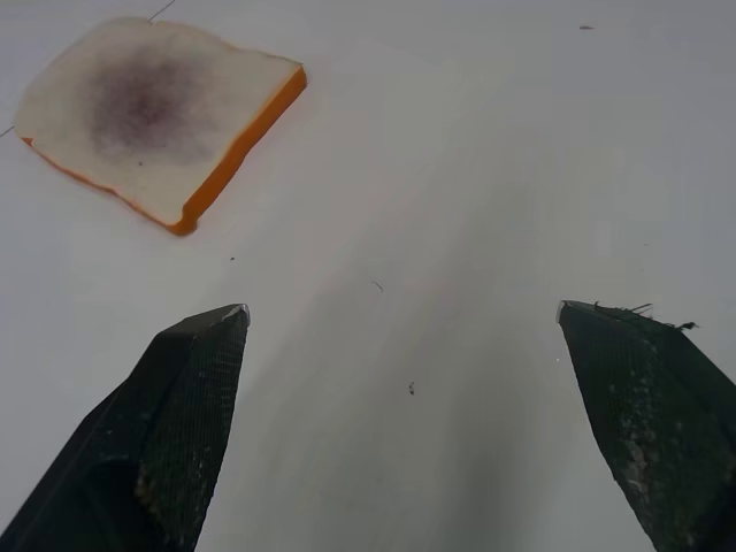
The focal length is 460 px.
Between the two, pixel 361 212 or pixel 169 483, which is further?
pixel 361 212

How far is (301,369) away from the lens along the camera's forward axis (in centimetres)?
17.0

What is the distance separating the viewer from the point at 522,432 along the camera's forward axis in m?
0.15

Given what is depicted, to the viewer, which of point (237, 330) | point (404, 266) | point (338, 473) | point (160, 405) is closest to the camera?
point (160, 405)

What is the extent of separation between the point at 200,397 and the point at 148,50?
25.1 cm

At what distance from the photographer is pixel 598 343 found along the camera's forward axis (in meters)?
0.09

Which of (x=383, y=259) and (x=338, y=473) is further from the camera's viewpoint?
(x=383, y=259)

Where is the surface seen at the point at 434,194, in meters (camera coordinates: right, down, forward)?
(0.029, -0.037, 0.199)

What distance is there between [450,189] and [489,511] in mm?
126

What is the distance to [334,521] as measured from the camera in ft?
0.48

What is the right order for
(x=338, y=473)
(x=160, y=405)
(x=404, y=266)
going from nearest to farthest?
(x=160, y=405) < (x=338, y=473) < (x=404, y=266)

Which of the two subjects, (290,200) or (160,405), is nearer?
(160,405)

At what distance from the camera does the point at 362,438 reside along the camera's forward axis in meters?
0.16

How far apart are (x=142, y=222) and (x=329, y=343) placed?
10.8 cm

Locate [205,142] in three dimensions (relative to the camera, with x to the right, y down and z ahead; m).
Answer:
(-0.078, -0.066, 0.218)

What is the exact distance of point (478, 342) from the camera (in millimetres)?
167

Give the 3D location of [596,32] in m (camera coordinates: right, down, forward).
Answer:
(0.118, -0.127, 0.232)

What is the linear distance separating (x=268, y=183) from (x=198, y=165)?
0.03m

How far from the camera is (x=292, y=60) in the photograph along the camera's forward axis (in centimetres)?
24.8

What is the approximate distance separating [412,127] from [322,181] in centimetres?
5.1

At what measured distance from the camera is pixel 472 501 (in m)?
0.14

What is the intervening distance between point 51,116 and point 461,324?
24.1cm

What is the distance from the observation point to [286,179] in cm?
21.3
